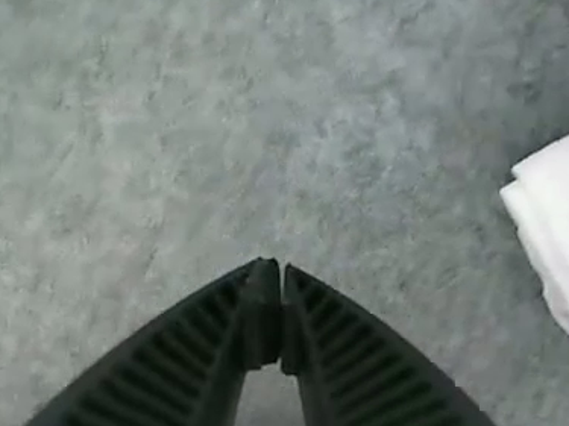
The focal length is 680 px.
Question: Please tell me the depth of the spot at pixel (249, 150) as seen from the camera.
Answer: About 0.261 meters.

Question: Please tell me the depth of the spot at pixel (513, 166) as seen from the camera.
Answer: About 0.256 meters.

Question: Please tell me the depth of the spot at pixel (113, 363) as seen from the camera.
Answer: About 0.102 meters.

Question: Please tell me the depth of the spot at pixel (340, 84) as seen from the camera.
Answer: About 0.257 meters.

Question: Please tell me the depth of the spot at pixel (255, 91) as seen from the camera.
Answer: About 0.257 meters.

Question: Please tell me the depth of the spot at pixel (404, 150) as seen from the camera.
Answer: About 0.263 meters.

